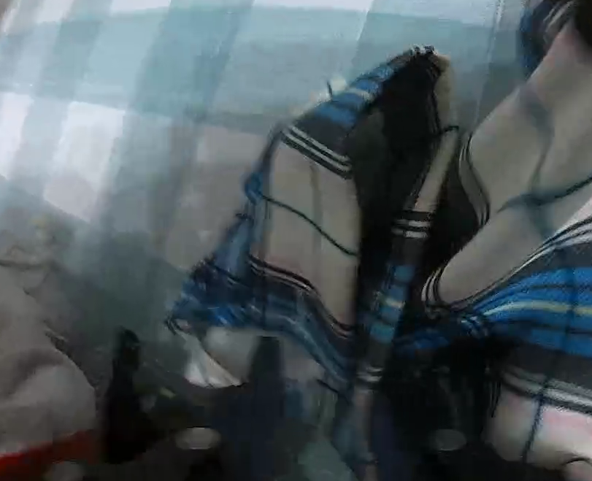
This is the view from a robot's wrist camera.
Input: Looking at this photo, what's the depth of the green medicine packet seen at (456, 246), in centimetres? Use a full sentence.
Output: I can't find the green medicine packet in this picture.
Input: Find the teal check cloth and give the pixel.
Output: (236, 20)
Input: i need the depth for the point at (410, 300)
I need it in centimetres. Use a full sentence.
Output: The point at (410, 300) has a depth from the camera of 11.1 centimeters.
